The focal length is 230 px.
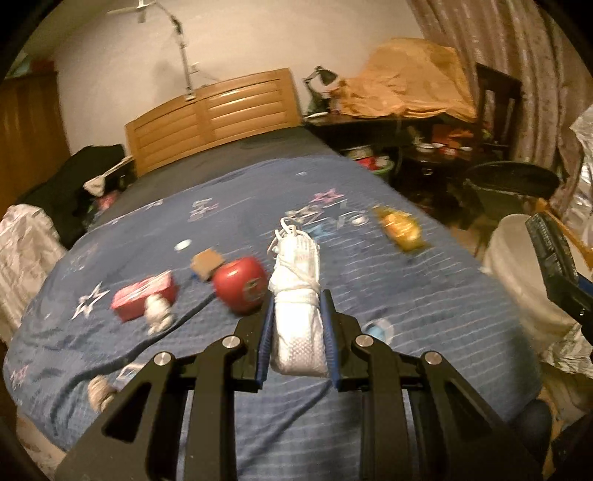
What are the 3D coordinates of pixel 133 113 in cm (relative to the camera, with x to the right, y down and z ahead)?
(-144.8, -115.6, 135.8)

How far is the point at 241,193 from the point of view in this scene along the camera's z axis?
2.244 feet

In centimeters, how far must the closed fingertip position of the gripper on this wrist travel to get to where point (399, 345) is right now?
15.0

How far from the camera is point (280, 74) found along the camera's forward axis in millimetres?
1443

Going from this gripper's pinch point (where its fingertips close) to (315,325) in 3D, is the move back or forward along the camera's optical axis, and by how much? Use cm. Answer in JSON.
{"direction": "back", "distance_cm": 3.2}

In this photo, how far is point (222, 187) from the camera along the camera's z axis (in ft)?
2.572

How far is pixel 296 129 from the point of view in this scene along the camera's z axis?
154.8 cm

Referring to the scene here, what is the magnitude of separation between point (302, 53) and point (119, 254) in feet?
6.202

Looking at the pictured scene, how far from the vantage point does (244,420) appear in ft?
0.571

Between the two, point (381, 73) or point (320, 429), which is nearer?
point (320, 429)

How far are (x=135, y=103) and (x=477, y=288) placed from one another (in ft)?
7.763

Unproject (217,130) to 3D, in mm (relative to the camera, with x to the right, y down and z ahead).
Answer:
(-647, -916, 1583)

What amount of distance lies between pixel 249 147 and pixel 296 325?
1.424m

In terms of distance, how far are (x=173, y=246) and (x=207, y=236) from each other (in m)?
0.100

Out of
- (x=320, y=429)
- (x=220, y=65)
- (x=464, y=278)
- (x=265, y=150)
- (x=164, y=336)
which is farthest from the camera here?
(x=220, y=65)

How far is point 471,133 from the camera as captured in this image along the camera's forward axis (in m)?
0.906

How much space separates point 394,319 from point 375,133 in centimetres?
131.7

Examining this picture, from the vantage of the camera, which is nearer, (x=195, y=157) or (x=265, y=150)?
(x=265, y=150)

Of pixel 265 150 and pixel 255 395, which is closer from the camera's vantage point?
pixel 255 395

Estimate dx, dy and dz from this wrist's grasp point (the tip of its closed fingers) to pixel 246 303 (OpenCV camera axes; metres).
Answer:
(-0.069, 0.043, 0.160)

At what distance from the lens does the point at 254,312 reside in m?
0.306

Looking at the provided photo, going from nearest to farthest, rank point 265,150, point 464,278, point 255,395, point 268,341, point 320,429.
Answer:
1. point 268,341
2. point 320,429
3. point 255,395
4. point 464,278
5. point 265,150

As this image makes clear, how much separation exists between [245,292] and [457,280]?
0.290m

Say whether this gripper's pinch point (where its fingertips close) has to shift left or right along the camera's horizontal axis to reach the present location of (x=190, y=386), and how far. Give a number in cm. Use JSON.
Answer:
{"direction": "left", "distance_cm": 3.7}

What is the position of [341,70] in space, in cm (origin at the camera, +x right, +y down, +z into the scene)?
(36.6, -148.1, 148.4)

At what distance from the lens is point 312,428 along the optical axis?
16.0 centimetres

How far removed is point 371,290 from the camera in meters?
0.282
